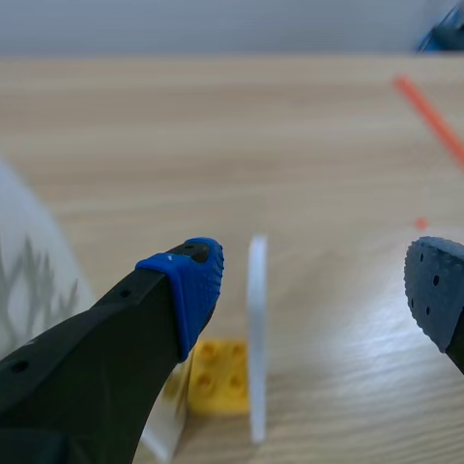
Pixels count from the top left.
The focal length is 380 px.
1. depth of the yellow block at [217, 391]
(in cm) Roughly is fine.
18
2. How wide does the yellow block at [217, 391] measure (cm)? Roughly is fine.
3
